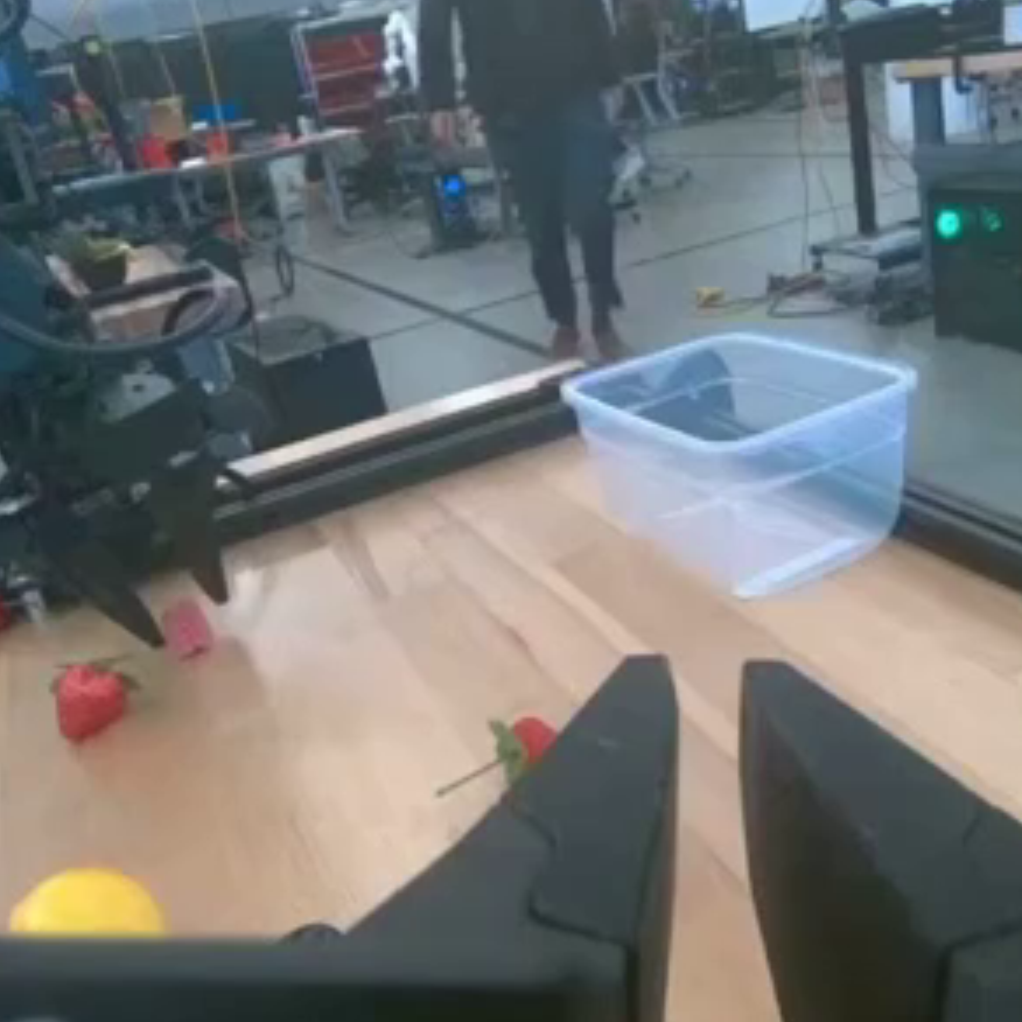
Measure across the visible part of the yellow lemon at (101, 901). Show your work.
True size ≈ 4.2 cm
Endpoints: (23, 899), (156, 904)
Size in the image = sqrt((156 - 23)^2 + (904 - 899)^2) = 133 px
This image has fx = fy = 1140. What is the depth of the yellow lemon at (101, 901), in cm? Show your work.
Depth = focal length * true size / size in the image = 1140 * 4.2 / 133 = 36.0 cm
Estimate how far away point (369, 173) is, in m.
4.583
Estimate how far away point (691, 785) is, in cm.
43.3
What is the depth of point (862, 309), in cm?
390.3
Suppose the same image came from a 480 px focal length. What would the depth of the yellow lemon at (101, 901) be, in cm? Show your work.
Depth = focal length * true size / size in the image = 480 * 4.2 / 133 = 15.2 cm
